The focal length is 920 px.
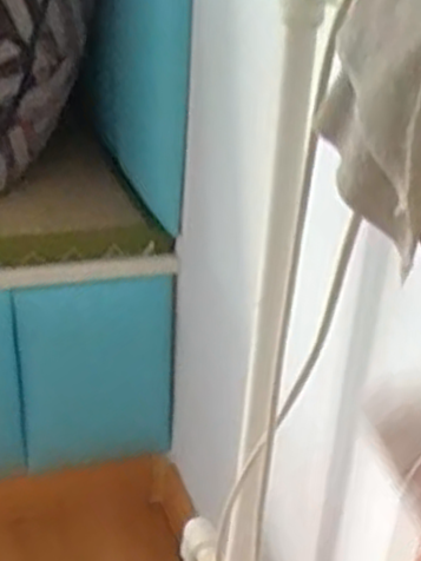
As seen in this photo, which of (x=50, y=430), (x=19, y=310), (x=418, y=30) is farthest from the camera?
(x=50, y=430)

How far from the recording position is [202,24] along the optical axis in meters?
1.104

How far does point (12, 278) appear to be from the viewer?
123.6 cm

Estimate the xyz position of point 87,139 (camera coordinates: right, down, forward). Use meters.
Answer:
(-0.175, -0.199, 1.344)

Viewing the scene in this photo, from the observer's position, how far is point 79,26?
1.287m

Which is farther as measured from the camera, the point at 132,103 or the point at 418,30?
the point at 132,103

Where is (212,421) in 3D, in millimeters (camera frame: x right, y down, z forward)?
(4, 219, 1409)

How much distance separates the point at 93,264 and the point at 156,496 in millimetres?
406

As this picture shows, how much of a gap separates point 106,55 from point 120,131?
103mm

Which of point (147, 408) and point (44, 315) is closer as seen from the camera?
point (44, 315)

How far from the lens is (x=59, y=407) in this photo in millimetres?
1361

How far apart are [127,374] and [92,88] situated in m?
0.410

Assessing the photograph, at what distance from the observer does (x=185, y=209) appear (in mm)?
1216

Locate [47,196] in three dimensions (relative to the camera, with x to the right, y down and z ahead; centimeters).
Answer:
(-22.9, -11.7, 131.4)

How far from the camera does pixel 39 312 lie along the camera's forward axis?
4.147 feet

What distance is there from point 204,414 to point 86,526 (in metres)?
0.249

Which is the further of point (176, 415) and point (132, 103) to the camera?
point (176, 415)

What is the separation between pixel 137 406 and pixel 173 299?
0.196 meters

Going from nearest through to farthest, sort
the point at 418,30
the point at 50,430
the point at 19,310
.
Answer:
the point at 418,30 < the point at 19,310 < the point at 50,430

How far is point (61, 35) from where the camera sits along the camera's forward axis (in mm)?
1279

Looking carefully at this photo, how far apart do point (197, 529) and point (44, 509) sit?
0.434 m

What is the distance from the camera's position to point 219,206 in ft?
4.043

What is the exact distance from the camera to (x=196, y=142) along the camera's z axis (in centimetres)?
120.5
